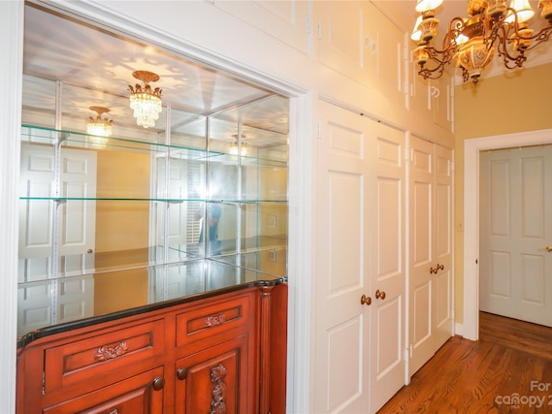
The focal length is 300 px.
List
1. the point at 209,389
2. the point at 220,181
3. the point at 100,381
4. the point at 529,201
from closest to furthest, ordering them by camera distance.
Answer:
1. the point at 100,381
2. the point at 209,389
3. the point at 220,181
4. the point at 529,201

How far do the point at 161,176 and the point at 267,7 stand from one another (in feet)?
4.03

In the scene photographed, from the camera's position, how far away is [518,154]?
379 cm

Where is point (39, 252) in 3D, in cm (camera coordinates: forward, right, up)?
(156, -126, -24)

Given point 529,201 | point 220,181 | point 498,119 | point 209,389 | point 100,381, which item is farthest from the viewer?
point 529,201

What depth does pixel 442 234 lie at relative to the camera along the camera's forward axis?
301 cm

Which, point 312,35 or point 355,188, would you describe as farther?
point 355,188

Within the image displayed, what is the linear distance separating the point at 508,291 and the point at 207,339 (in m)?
4.17

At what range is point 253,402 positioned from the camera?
153 centimetres

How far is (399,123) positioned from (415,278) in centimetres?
125

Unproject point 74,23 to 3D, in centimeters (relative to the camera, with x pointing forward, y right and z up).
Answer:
(122, -83, 76)

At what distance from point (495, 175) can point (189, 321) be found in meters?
4.31

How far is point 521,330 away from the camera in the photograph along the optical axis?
11.5 ft

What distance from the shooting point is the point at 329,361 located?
168 cm

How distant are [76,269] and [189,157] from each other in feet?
3.25

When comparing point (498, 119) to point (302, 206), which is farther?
point (498, 119)

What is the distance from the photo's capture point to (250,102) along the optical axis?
6.70ft

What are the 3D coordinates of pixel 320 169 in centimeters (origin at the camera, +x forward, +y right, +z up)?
(158, 24, 20)

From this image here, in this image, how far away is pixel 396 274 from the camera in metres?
2.22

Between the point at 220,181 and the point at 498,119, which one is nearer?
the point at 220,181

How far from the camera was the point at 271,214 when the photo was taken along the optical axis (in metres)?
2.16

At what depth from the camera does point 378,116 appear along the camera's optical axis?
2.00 m

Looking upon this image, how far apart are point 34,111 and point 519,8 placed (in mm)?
2631
